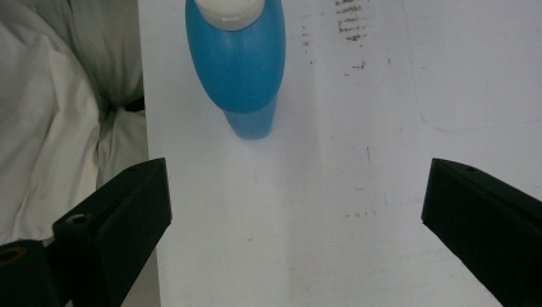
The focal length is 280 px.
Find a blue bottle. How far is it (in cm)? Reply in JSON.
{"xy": [235, 40], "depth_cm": 13.5}
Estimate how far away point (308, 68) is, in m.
0.310
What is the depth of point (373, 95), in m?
0.309
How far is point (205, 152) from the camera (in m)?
0.303
